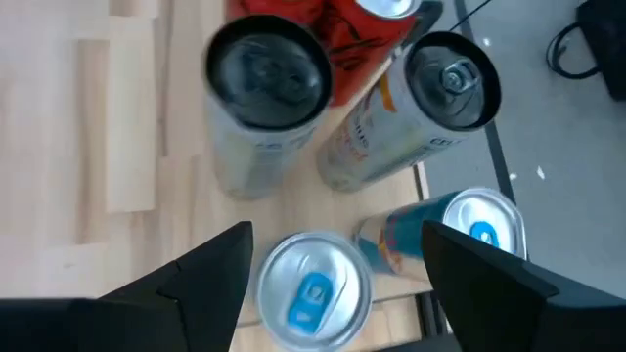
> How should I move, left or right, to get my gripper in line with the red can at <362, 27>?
It's right for the red can at <362, 27>.
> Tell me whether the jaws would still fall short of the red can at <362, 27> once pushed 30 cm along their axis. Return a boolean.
false
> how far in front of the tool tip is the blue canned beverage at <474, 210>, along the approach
0.051 m.
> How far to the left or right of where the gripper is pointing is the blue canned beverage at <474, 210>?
That's 0.075 m to the right.
